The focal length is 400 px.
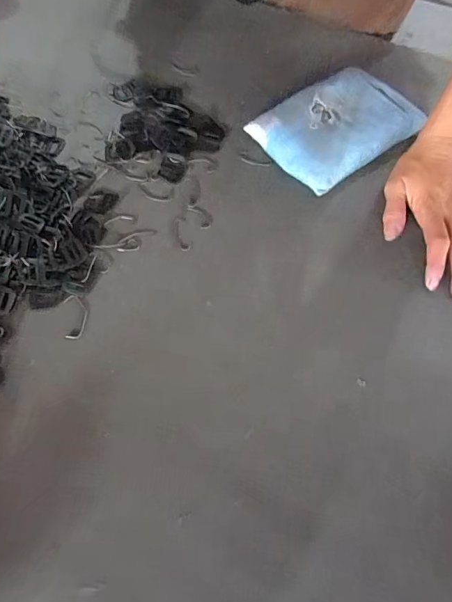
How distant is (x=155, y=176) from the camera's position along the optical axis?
414mm

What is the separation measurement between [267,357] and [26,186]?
283mm

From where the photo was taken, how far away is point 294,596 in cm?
27.5

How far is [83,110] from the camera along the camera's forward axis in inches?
18.16

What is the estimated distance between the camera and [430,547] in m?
0.293

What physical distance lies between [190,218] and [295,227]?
0.104m

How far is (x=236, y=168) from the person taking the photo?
0.421m

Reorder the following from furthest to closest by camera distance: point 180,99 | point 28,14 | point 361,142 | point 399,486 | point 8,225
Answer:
point 28,14, point 180,99, point 361,142, point 8,225, point 399,486

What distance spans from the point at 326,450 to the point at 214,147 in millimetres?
321

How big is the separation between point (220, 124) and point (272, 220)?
13.9 centimetres

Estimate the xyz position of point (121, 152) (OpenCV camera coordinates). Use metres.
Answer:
(-0.112, -0.160, 0.431)

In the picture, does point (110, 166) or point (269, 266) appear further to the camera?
point (110, 166)

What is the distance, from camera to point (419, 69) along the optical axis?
1.588 feet

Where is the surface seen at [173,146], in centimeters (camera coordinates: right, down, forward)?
(-5.6, -16.6, 42.9)

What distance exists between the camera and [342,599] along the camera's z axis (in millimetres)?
276

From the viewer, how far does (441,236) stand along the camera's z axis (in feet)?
1.208

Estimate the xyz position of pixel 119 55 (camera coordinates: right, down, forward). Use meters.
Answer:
(-0.132, -0.304, 0.494)

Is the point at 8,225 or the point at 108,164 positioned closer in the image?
the point at 8,225

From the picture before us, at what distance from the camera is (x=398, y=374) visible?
341 mm

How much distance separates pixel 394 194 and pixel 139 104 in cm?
29.8

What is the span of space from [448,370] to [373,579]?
17.3 cm

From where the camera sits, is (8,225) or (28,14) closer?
(8,225)

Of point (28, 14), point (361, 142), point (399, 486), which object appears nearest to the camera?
point (399, 486)
